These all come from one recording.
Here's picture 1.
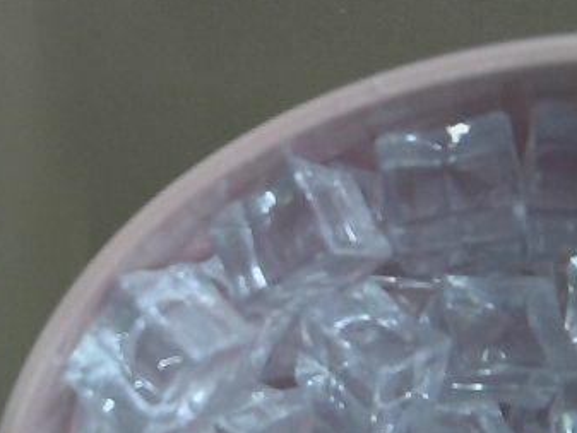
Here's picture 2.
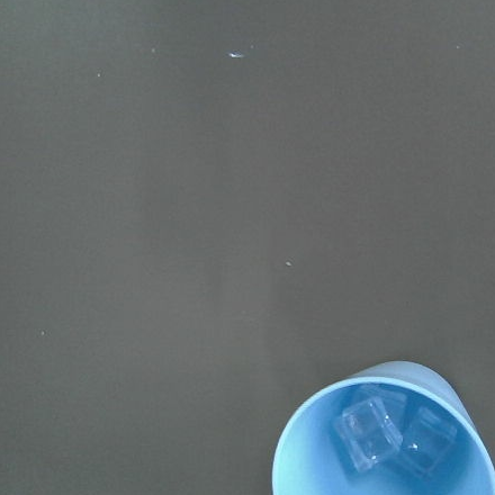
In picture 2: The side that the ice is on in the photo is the right.
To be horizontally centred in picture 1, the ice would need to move left.
